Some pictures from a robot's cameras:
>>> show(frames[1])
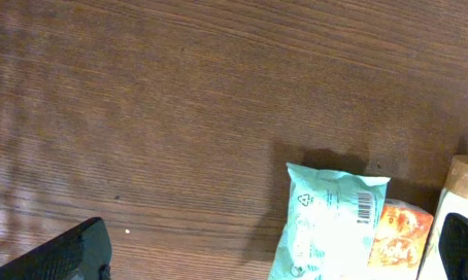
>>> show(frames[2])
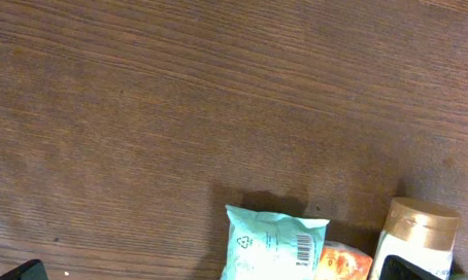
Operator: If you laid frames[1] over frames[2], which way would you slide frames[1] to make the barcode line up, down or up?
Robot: Down
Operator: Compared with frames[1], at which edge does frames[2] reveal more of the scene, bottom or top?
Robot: Top
